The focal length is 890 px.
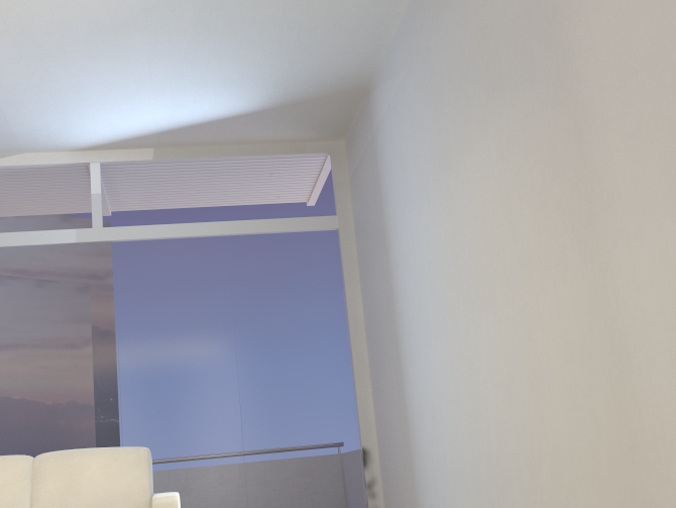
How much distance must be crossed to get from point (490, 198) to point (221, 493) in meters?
3.99

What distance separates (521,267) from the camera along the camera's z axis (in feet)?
14.1

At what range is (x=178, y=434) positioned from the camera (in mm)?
7472

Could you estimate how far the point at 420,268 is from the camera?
6.04m

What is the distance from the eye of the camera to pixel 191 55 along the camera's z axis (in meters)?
6.39

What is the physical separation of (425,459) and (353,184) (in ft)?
9.14

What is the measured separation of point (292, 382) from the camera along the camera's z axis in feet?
25.4

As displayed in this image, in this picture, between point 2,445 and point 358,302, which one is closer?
point 2,445

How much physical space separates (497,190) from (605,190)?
44.6 inches

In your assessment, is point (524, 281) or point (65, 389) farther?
point (65, 389)

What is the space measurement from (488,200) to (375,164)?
2550 mm

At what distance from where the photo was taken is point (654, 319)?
314 centimetres

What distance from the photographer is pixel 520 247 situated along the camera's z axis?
4.30 meters

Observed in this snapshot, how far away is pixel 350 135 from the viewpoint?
804 cm

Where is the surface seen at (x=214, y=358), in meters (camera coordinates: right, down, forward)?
(-1.07, 0.90, 7.69)

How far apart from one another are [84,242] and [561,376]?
16.5ft

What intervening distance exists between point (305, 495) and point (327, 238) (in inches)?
88.9

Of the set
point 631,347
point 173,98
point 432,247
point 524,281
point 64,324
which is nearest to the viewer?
point 631,347

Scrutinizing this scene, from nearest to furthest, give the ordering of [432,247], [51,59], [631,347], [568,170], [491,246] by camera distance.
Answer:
[631,347] < [568,170] < [491,246] < [432,247] < [51,59]

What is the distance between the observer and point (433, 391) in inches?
232

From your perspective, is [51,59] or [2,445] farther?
[2,445]

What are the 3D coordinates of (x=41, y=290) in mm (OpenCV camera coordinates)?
(-2532, 310, 7591)

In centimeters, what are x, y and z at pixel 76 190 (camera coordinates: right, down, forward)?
(-255, -62, 867)
